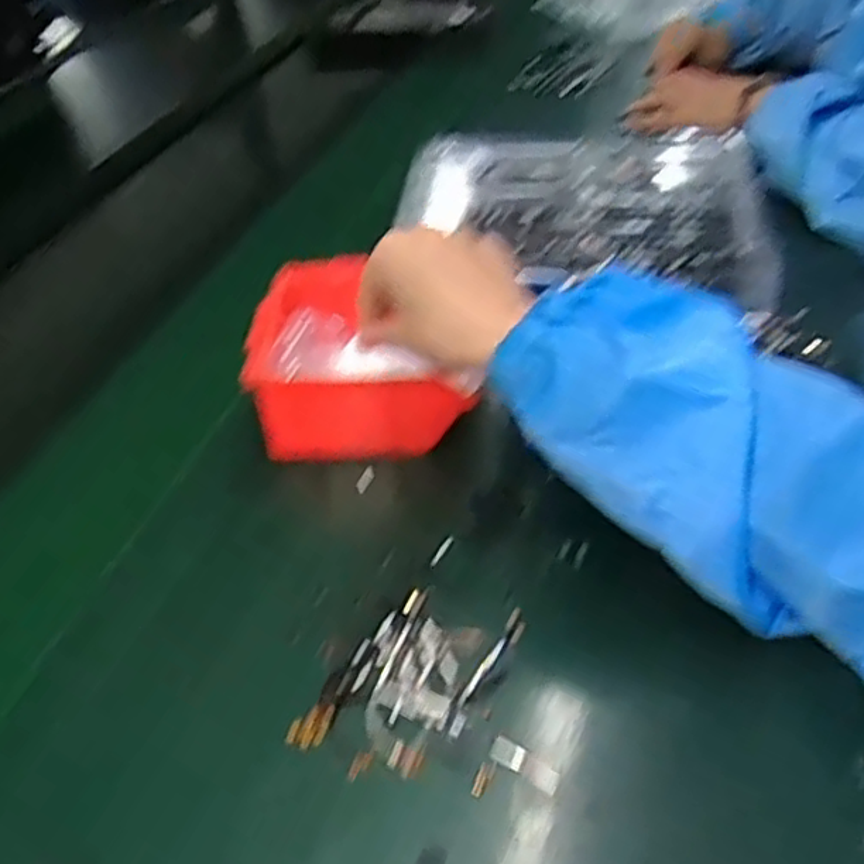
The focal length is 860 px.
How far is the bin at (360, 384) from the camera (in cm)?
54.0
